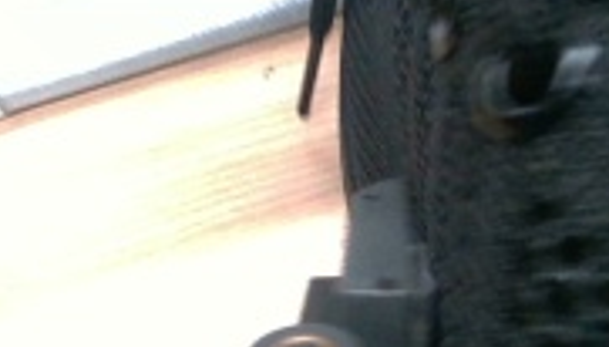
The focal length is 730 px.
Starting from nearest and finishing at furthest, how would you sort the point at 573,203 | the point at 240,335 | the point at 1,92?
the point at 573,203
the point at 240,335
the point at 1,92

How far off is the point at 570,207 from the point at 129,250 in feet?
0.37

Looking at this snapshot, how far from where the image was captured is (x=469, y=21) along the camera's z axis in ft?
0.25

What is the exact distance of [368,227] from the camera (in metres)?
0.10

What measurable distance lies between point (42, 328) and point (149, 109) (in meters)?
0.06

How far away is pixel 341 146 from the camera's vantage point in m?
0.16

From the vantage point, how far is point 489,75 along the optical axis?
7.2 cm

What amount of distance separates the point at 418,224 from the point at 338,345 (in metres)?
0.03

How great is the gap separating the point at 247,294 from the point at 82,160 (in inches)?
2.10

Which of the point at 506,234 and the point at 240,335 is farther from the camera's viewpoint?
the point at 240,335

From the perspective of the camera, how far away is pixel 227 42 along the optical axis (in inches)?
7.56

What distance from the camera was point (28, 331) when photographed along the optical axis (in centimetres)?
15.5

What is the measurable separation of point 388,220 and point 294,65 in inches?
3.70

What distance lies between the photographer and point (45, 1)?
0.682 feet

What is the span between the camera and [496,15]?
7.3cm

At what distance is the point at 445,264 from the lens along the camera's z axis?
0.267 ft

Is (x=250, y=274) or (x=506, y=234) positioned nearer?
(x=506, y=234)

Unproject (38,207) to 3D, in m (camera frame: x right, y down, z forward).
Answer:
(-0.057, 0.008, 0.172)

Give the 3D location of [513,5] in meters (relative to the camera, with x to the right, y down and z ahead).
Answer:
(0.021, -0.017, 0.072)

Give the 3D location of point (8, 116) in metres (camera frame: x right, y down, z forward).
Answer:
(-0.068, -0.013, 0.188)

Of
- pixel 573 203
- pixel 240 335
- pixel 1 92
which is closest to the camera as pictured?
pixel 573 203

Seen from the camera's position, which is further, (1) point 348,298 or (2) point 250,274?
(2) point 250,274

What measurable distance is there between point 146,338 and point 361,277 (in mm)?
76
